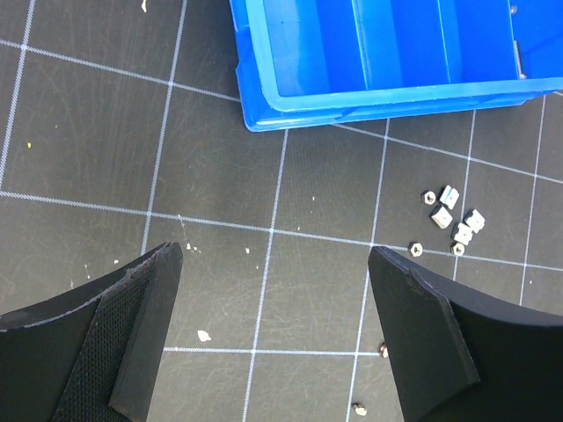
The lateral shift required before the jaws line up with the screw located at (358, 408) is 7.8 centimetres to the right.
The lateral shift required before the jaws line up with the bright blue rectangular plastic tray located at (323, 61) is 4.3 centimetres to the right.
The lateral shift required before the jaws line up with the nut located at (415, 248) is 14.2 centimetres to the right.
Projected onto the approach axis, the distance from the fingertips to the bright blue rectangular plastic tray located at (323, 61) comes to 23.1 centimetres.
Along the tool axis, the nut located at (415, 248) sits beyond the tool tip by 11.7 centimetres.
